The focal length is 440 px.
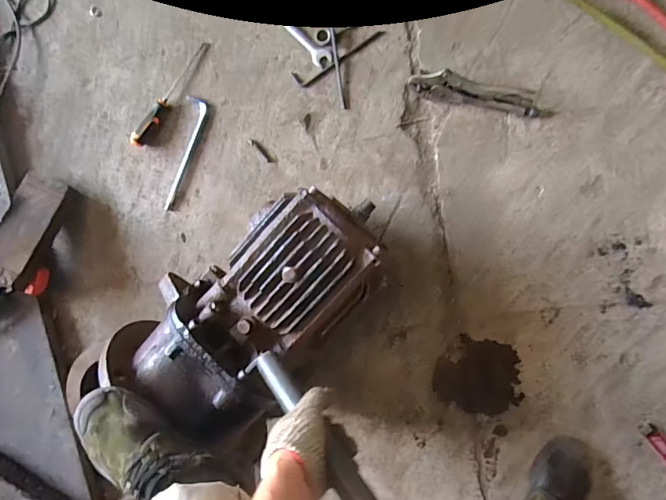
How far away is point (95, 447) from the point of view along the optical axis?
537 millimetres

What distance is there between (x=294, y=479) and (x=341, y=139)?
586 mm

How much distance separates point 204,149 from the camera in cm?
86.6

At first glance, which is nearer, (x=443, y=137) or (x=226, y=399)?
(x=226, y=399)

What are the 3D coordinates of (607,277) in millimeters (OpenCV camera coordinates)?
(479, 49, 763)

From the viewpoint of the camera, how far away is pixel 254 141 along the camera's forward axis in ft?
2.78

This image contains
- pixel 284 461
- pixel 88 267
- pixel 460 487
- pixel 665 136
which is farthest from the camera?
pixel 88 267

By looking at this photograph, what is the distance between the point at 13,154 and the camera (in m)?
0.92

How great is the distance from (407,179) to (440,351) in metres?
0.32

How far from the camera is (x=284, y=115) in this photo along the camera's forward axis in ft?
2.73

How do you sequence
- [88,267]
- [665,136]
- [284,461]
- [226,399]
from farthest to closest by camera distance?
1. [88,267]
2. [665,136]
3. [226,399]
4. [284,461]

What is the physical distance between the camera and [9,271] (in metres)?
0.84

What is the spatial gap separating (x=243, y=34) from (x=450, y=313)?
0.65 m

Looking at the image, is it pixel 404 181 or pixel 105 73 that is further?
pixel 105 73

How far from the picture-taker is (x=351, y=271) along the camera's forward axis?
0.62 metres

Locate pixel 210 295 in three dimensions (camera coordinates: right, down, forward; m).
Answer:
(-0.183, 0.067, 0.658)

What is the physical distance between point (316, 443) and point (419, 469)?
18.36 inches

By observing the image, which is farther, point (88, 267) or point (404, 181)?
point (88, 267)

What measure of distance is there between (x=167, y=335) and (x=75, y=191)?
45.5cm

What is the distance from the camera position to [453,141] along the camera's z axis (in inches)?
30.88

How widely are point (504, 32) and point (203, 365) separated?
0.73 m

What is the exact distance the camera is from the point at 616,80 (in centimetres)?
73.6

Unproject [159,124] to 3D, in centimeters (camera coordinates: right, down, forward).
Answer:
(-33.9, -24.5, 86.4)
